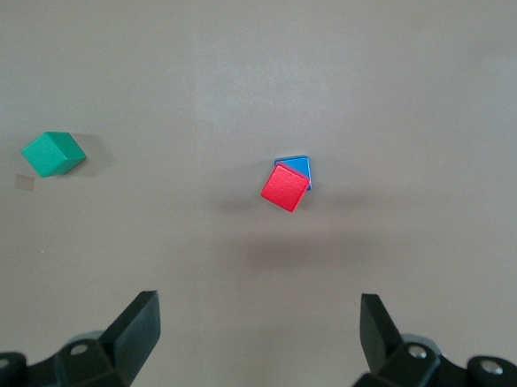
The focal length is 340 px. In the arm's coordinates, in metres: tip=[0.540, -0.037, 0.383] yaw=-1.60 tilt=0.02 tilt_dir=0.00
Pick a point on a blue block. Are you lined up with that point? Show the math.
Blue block: at (299, 163)
Going straight down, the gripper lands at: (275, 201)
Offset right in the picture ≈ 0.034 m
Offset up in the picture ≈ 0.047 m
Picture right, in the arm's axes = (cos(yaw), sin(yaw)) = (cos(-1.60), sin(-1.60)) = (-0.029, -1.000)
Picture up, in the arm's axes = (-sin(yaw), cos(yaw)) = (1.000, -0.029)
Move = offset right * picture right + offset up * picture up = 0.034 * (-0.029, -1.000) + 0.047 * (1.000, -0.029) = (0.046, -0.035) m
New position = tip + move = (0.540, -0.037) + (0.046, -0.035) = (0.586, -0.072) m
Length of the move = sqrt(0.046^2 + (-0.035)^2) = 0.058 m
Lined up (within 0.02 m)? 0.058 >= 0.02, so no
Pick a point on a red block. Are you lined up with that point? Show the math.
Red block: at (286, 187)
Going straight down, the gripper lands at: (275, 201)
Offset right in the picture ≈ 0.014 m
Offset up in the picture ≈ 0.018 m
Picture right, in the arm's axes = (cos(yaw), sin(yaw)) = (cos(-1.60), sin(-1.60)) = (-0.029, -1.000)
Picture up, in the arm's axes = (-sin(yaw), cos(yaw)) = (1.000, -0.029)
Move = offset right * picture right + offset up * picture up = 0.014 * (-0.029, -1.000) + 0.018 * (1.000, -0.029) = (0.018, -0.015) m
New position = tip + move = (0.540, -0.037) + (0.018, -0.015) = (0.558, -0.052) m
Length of the move = sqrt(0.018^2 + (-0.015)^2) = 0.023 m
Lined up (within 0.02 m)? 0.023 >= 0.02, so no
